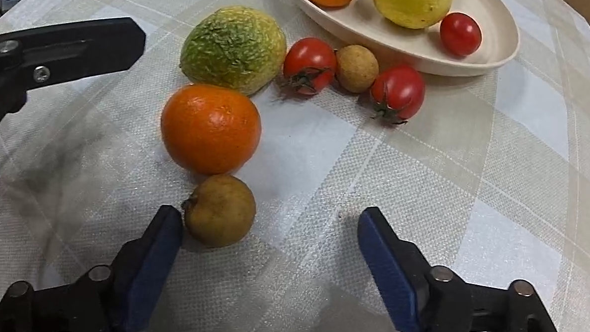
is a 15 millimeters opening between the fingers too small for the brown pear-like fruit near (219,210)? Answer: Yes.
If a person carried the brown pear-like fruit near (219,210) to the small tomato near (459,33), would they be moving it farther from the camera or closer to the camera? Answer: Farther.
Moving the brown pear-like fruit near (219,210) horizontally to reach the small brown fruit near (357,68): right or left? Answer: Right.
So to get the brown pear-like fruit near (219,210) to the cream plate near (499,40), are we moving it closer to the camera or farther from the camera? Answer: Farther.
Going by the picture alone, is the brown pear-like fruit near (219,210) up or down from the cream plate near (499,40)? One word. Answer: Down.
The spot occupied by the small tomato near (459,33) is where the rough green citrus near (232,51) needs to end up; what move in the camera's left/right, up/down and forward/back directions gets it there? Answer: Right 142 millimeters; up 30 millimeters; forward 33 millimeters.
